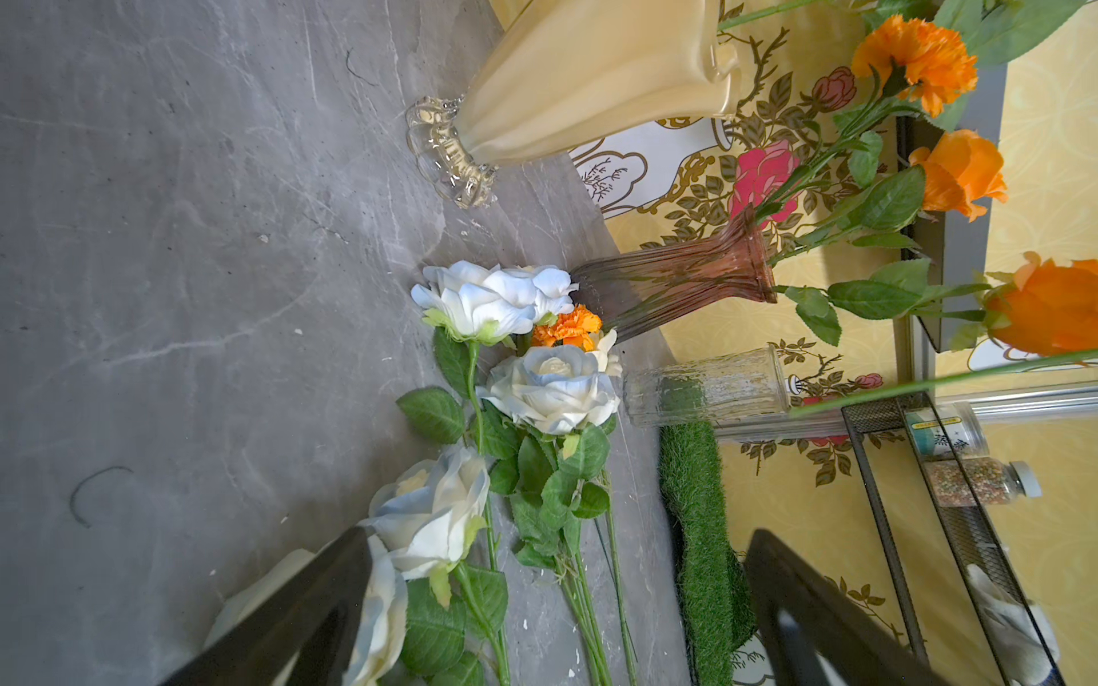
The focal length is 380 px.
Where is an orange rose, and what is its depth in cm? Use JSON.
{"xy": [962, 165], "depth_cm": 32.6}
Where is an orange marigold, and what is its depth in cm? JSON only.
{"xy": [917, 46], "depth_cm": 25.3}
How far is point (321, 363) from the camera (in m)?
0.220
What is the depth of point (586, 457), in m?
0.289
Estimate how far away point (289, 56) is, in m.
0.243
